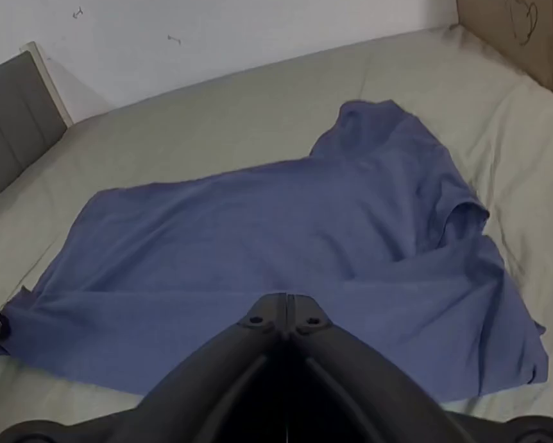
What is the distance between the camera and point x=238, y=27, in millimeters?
1040
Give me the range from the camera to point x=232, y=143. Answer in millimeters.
692
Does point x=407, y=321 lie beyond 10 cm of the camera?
Yes
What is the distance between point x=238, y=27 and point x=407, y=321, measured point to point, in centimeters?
104.8
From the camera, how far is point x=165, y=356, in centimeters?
35.8
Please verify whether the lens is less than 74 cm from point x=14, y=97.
No
